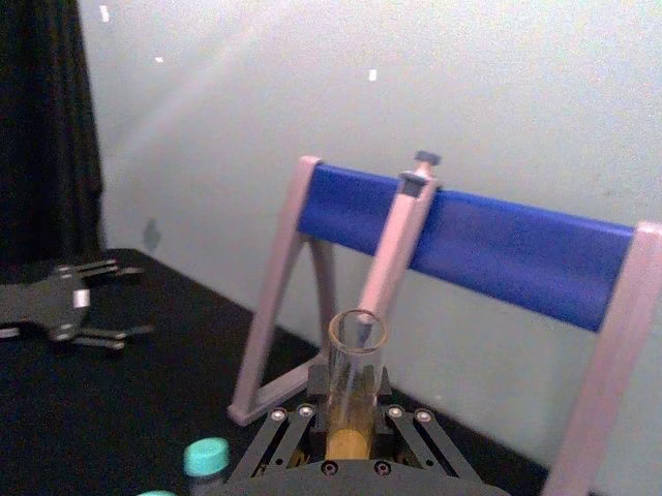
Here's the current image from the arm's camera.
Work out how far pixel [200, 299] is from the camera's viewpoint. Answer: 67.5 centimetres.
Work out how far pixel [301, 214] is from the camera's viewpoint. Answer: 39.2 centimetres.
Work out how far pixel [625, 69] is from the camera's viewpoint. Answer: 31.3 centimetres.
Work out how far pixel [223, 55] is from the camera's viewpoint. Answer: 58.7 centimetres.
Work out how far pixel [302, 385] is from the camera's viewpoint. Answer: 48.0 centimetres.
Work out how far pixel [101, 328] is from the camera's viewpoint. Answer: 56.9 centimetres.
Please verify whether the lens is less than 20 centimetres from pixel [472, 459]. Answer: No.
